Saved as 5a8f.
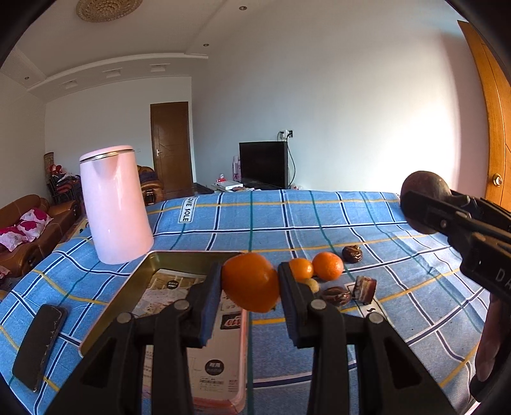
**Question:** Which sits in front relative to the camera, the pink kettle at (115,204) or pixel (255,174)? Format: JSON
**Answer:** {"value": "pink kettle at (115,204)"}

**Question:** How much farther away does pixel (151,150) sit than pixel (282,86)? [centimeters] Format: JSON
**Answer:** {"value_cm": 207}

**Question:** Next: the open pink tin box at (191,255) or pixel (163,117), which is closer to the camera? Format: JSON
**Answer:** {"value": "open pink tin box at (191,255)"}

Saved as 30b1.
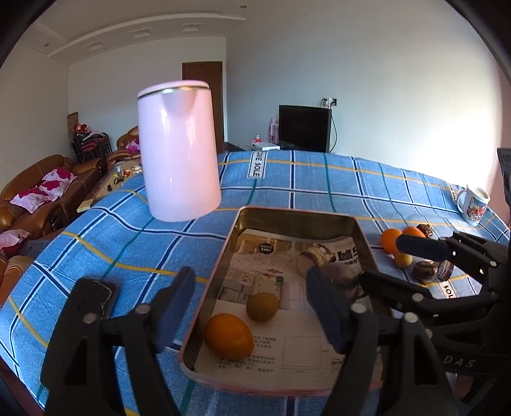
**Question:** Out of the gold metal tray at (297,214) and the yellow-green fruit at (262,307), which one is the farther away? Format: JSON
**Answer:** {"value": "gold metal tray"}

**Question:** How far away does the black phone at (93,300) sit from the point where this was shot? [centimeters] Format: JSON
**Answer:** {"value_cm": 15}

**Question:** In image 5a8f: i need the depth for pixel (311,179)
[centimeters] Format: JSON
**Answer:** {"value_cm": 165}

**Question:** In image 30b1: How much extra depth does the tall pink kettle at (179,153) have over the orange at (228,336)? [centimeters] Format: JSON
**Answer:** {"value_cm": 13}

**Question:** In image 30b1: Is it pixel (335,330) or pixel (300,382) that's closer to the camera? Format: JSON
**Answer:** {"value": "pixel (335,330)"}

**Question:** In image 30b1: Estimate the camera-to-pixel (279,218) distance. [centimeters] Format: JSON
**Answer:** {"value_cm": 25}

